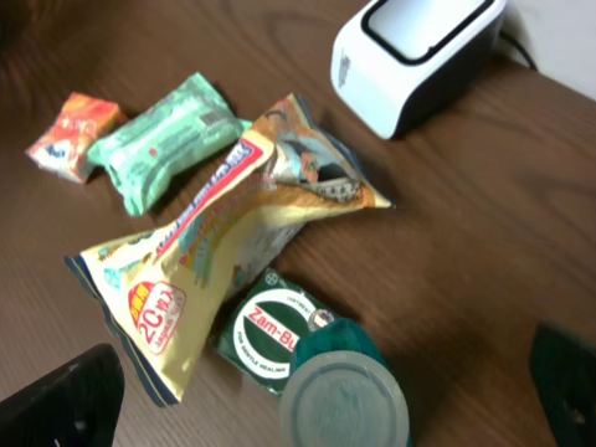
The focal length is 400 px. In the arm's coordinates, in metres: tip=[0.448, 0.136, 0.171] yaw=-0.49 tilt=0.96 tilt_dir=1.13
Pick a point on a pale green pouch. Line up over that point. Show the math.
Pale green pouch: pixel (188, 126)
Where the gripper would land: (313, 373)
Offset right in the image ≈ -0.113 m
Offset up in the image ≈ 0.213 m
Image right, in the arm's axes = (cos(yaw), sin(yaw)) = (cos(-0.49), sin(-0.49)) = (0.882, -0.471)
Image up, in the arm's axes = (-sin(yaw), cos(yaw)) = (0.471, 0.882)
Move = offset right × image right + offset up × image up = -0.113 × (0.882, -0.471) + 0.213 × (0.471, 0.882) = (0.001, 0.241) m
Target = tip + move = (0.448, 0.136) + (0.001, 0.241) = (0.449, 0.377) m
Length of the move = √(0.001² + 0.241²) = 0.241 m
Already lined up (within 0.02 m)? 0.241 ≥ 0.02, so no
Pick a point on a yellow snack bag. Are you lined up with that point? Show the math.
Yellow snack bag: pixel (160, 275)
Where the gripper would land: (313, 373)
Offset right in the image ≈ -0.089 m
Offset up in the image ≈ 0.066 m
Image right, in the arm's axes = (cos(yaw), sin(yaw)) = (cos(-0.49), sin(-0.49)) = (0.882, -0.471)
Image up, in the arm's axes = (-sin(yaw), cos(yaw)) = (0.471, 0.882)
Move = offset right × image right + offset up × image up = -0.089 × (0.882, -0.471) + 0.066 × (0.471, 0.882) = (-0.047, 0.100) m
Target = tip + move = (0.448, 0.136) + (-0.047, 0.100) = (0.401, 0.236) m
Length of the move = √((-0.047)² + 0.100²) = 0.110 m
Lined up (within 0.02 m)? 0.110 ≥ 0.02, so no
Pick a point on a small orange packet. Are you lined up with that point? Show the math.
Small orange packet: pixel (88, 118)
Where the gripper would land: (313, 373)
Offset right in the image ≈ -0.205 m
Offset up in the image ≈ 0.232 m
Image right, in the arm's axes = (cos(yaw), sin(yaw)) = (cos(-0.49), sin(-0.49)) = (0.882, -0.471)
Image up, in the arm's axes = (-sin(yaw), cos(yaw)) = (0.471, 0.882)
Move = offset right × image right + offset up × image up = -0.205 × (0.882, -0.471) + 0.232 × (0.471, 0.882) = (-0.072, 0.301) m
Target = tip + move = (0.448, 0.136) + (-0.072, 0.301) = (0.376, 0.437) m
Length of the move = √((-0.072)² + 0.301²) = 0.309 m
Lined up (within 0.02 m)? 0.309 ≥ 0.02, so no
